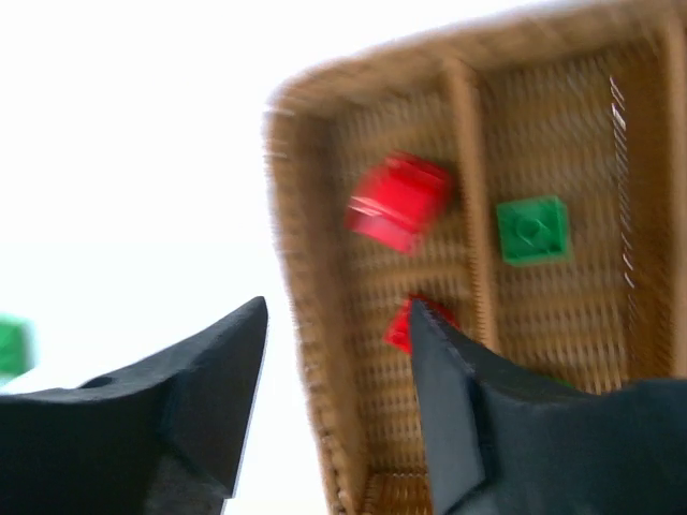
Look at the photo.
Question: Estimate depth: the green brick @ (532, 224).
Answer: Roughly 10 inches

